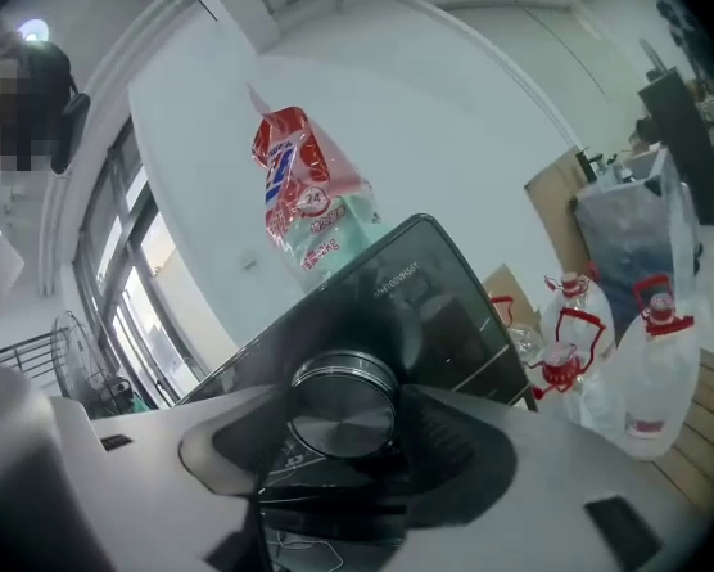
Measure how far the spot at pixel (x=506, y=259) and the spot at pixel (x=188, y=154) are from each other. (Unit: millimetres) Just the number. 1940
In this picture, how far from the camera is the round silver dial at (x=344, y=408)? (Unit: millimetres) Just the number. 84
